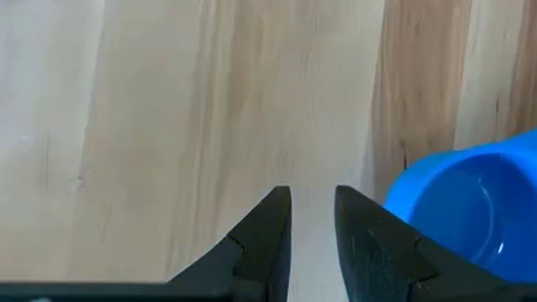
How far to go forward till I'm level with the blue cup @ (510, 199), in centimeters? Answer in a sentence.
Along the gripper's pointing direction, the blue cup @ (510, 199) lies ahead of the fingertips by 6.6 centimeters.
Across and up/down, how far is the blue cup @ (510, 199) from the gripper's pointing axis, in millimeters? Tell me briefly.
You'd move 98 millimeters to the right and 35 millimeters down.
